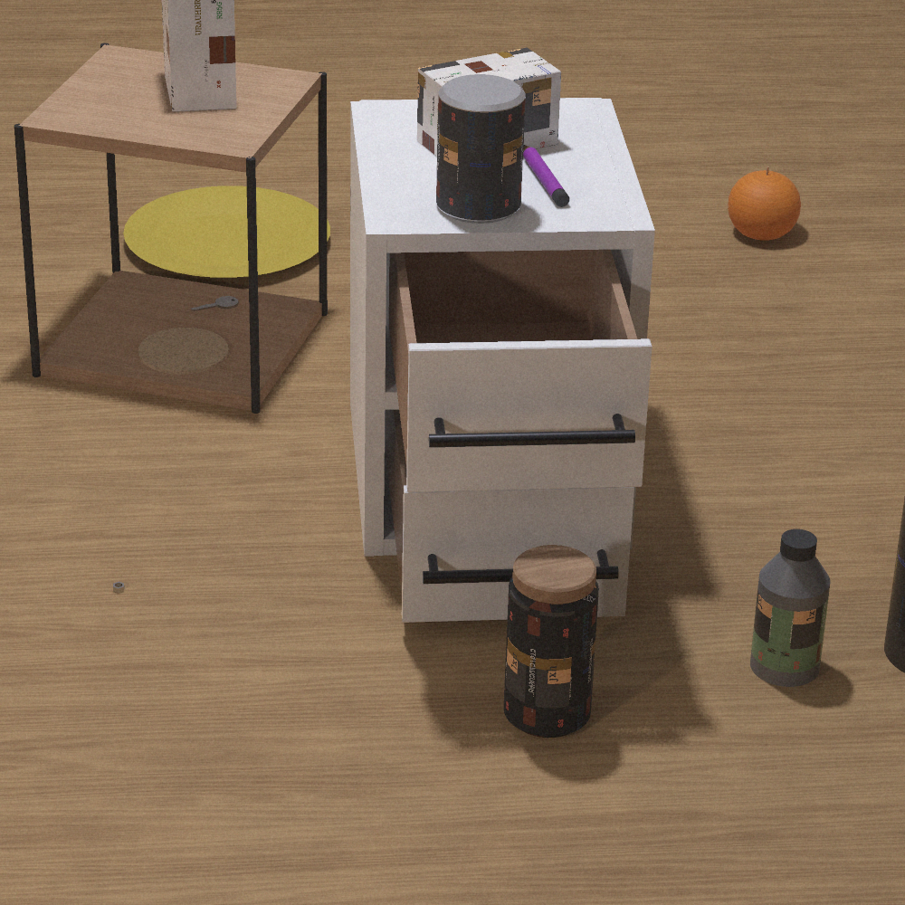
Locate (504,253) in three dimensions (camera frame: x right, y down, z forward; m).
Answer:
(0.047, -0.181, 2.288)

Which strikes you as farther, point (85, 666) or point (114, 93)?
point (114, 93)

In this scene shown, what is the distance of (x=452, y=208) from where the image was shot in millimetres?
2157

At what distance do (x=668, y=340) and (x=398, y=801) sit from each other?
0.822m

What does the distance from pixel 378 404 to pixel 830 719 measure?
480mm

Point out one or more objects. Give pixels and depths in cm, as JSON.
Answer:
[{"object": "plate", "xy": [220, 232], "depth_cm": 285.8}, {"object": "key", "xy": [220, 303], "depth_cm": 268.1}]

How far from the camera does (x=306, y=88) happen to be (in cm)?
252.7

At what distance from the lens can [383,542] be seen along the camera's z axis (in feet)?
7.546

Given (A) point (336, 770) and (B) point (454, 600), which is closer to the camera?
(A) point (336, 770)

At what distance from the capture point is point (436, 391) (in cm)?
202.7

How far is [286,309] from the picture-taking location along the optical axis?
2680mm

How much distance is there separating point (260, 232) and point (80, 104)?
0.420 m

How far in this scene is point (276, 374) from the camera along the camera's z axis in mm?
2573

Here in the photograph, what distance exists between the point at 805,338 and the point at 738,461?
0.271 m

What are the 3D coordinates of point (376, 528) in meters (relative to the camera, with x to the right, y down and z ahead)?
(-0.070, 0.070, 2.292)

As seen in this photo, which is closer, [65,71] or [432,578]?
[432,578]

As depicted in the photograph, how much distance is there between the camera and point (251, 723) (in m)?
2.088

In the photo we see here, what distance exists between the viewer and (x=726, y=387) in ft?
8.491
